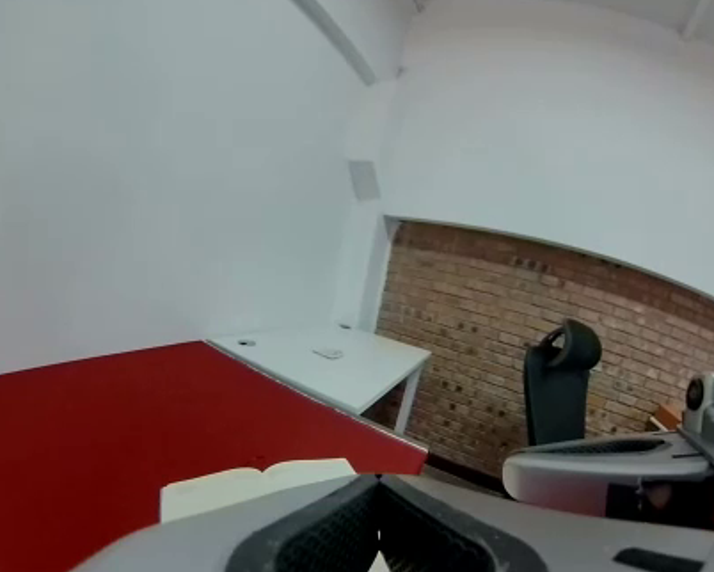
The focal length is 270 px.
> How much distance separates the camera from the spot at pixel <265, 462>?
36 centimeters
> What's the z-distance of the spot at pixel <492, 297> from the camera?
138 centimeters
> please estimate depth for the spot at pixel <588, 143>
107 centimeters
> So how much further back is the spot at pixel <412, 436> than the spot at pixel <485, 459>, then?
23 centimeters
